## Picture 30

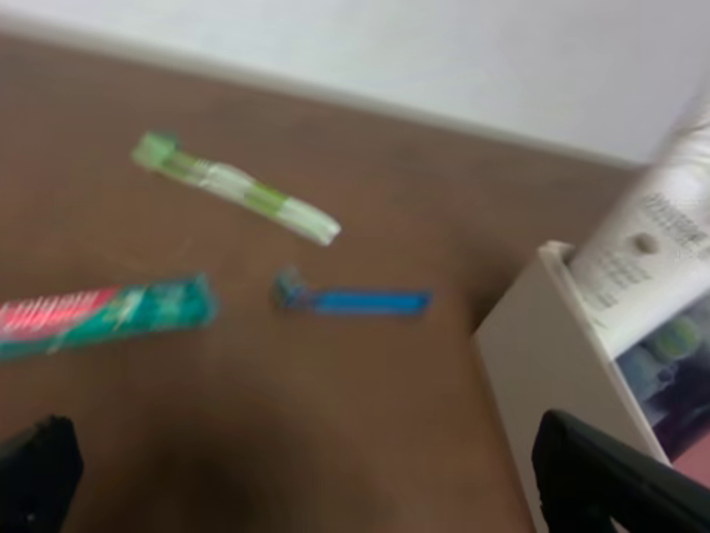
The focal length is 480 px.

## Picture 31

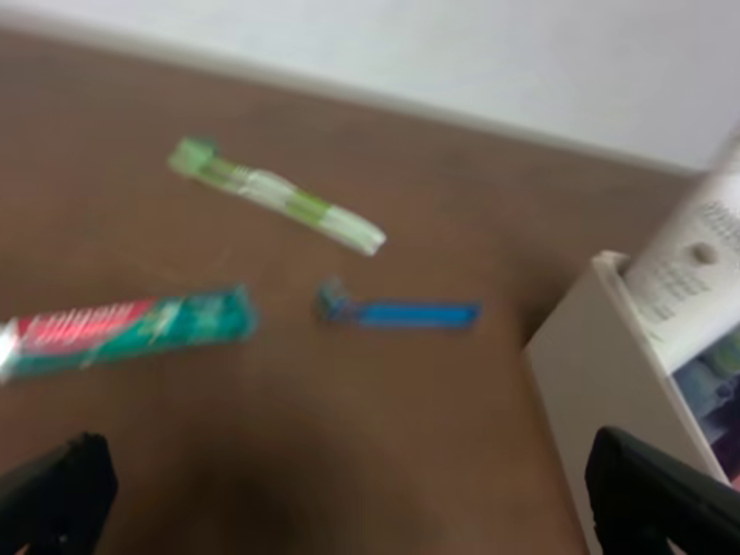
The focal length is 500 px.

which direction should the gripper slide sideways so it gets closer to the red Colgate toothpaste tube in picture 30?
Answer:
left
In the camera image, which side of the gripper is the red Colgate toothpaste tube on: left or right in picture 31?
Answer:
left
